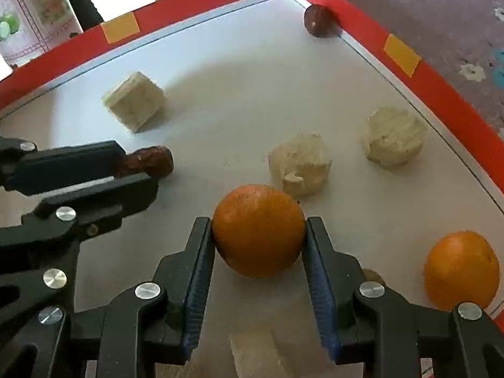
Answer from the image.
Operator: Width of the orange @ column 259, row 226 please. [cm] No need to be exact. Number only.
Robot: 3
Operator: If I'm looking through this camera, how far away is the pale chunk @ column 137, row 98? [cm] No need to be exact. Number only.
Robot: 16
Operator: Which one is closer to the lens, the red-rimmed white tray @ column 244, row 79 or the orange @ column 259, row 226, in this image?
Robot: orange
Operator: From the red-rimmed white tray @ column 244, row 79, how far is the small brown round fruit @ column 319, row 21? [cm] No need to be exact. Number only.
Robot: 6
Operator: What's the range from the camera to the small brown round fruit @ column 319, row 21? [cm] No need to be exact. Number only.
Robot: 20
